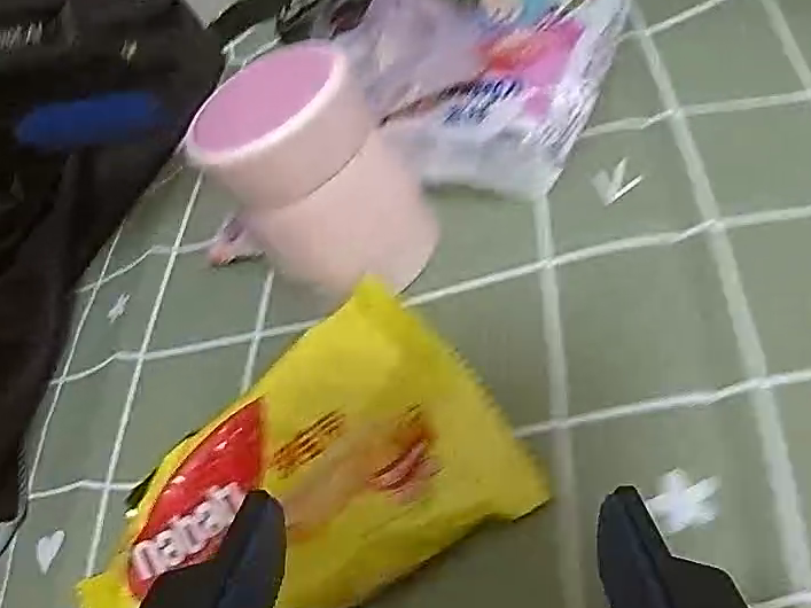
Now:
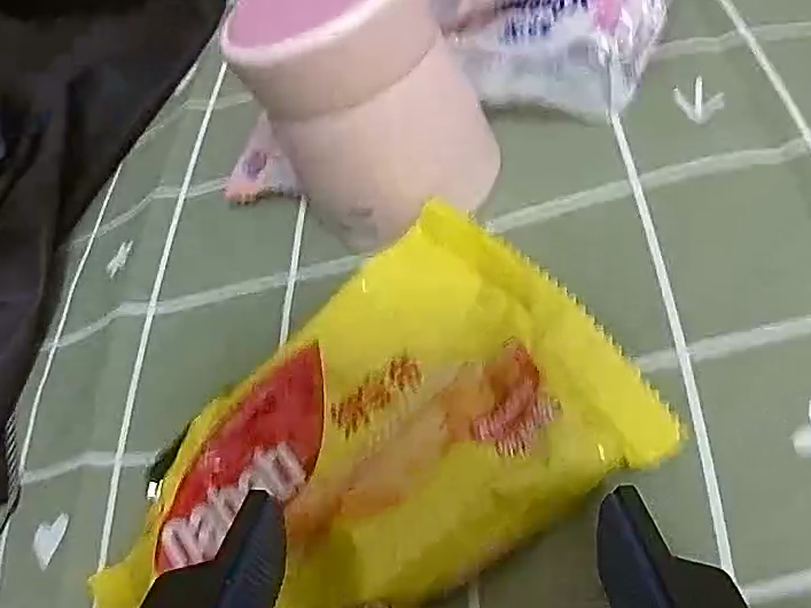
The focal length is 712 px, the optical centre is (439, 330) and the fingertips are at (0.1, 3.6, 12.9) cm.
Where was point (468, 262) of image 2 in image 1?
[388, 334]
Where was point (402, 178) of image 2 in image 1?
[342, 257]
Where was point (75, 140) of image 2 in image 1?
[86, 189]
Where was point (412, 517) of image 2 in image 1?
[325, 549]
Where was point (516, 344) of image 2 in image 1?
[418, 409]
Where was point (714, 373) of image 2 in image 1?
[588, 440]
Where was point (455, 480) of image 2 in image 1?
[358, 521]
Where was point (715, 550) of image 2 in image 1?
[577, 590]
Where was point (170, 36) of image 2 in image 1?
[171, 96]
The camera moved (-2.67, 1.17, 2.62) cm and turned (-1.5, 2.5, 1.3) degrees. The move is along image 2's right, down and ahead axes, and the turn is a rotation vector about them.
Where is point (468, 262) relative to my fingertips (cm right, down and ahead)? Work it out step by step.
In image 1: (388, 334)
Lens distortion: small
With the camera's turn undone = (388, 334) rotated by (1.5, -2.5, -1.3) degrees = (357, 317)
Parallax in x = 357 - 468 = -111 px
Pixels from centre = 357 - 439 = -82 px
Depth = (focal length * move right - pixels from centre * move ahead) / parallax = (712 * (-2.67) - (-82) * 2.62) / (-111) = (-1901.04 - (-214.84)) / (-111) = -1686.2 / (-111) = 15.2 cm
Right of the camera = (x - centre x) * depth / focal length = (468 - 439) * 15.2 / 712 = 0.6 cm
Down from the camera = (y - centre y) * depth / focal length = (262 - 330) * 15.2 / 712 = -1.5 cm
Offset = (right, down, depth) - fingertips = (0.6, -1.5, 15.2) - (0.1, 3.6, 12.9) = (0.5, -5.1, 2.3) cm
Between the fingers? no
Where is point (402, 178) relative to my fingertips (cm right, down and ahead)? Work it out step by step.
In image 1: (342, 257)
Lens distortion: small
With the camera's turn undone = (342, 257) rotated by (1.5, -2.5, -1.3) degrees = (308, 240)
Parallax in x = 308 - 402 = -94 px
Pixels from centre = 308 - 439 = -131 px
Depth = (focal length * move right - pixels from centre * move ahead) / parallax = (712 * (-2.67) - (-131) * 2.62) / (-94) = (-1901.04 - (-343.22)) / (-94) = -1557.82 / (-94) = 16.6 cm
Right of the camera = (x - centre x) * depth / focal length = (402 - 439) * 16.6 / 712 = -0.9 cm
Down from the camera = (y - centre y) * depth / focal length = (178 - 330) * 16.6 / 712 = -3.5 cm
Offset = (right, down, depth) - fingertips = (-0.9, -3.5, 16.6) - (0.1, 3.6, 12.9) = (-1.0, -7.1, 3.7) cm
Between the fingers? no
